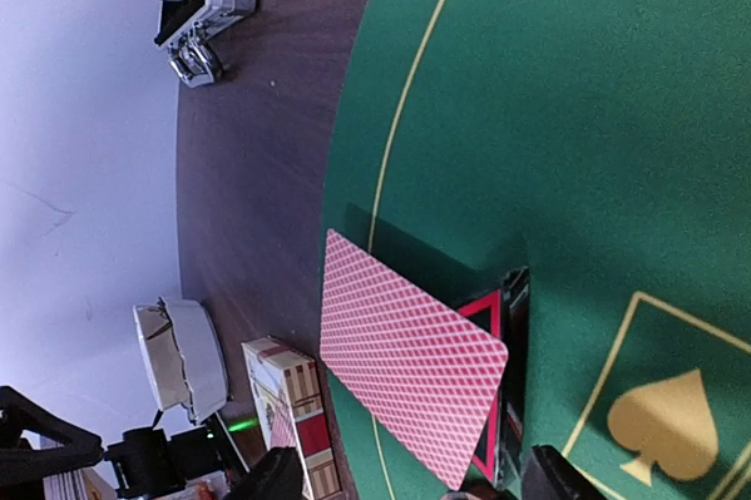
Where is the pink-backed card relative to my fingertips, in my own frame, in centimetres? Just the number. Use signs: + is right and up and forward. -> +0.3, +0.0, +4.0
